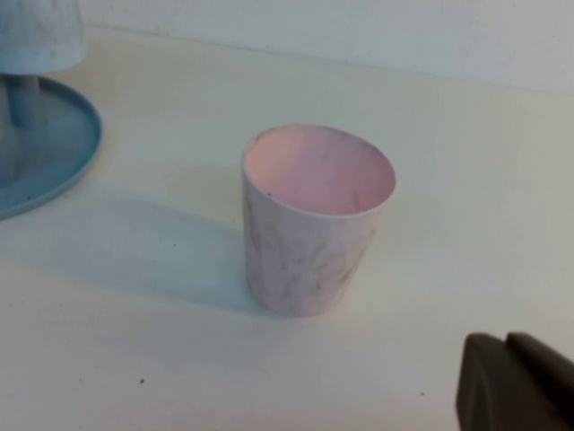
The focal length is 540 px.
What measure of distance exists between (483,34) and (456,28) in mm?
30

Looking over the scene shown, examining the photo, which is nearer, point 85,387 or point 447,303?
point 85,387

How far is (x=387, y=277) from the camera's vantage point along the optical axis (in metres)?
0.351

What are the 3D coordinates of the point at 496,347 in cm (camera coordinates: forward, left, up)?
(10.6, -4.1, -2.3)

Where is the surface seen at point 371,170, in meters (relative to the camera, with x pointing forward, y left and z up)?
(0.296, -0.047, 0.031)

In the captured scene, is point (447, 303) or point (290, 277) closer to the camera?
point (290, 277)

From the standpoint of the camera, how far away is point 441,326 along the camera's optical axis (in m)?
0.328

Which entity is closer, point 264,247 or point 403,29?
point 264,247

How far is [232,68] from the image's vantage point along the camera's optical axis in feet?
1.775

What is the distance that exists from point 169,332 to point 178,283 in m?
0.036

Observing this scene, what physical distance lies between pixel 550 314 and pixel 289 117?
0.869ft

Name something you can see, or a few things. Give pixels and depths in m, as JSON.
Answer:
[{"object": "pink cup", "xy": [316, 220], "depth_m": 0.245}]

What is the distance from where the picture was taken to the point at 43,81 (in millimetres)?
453

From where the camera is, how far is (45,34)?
0.347 meters

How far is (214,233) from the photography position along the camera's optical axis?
359 millimetres

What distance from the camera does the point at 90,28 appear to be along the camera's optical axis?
1.837ft

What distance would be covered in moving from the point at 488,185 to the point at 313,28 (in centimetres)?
24.9

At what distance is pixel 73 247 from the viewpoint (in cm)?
33.0
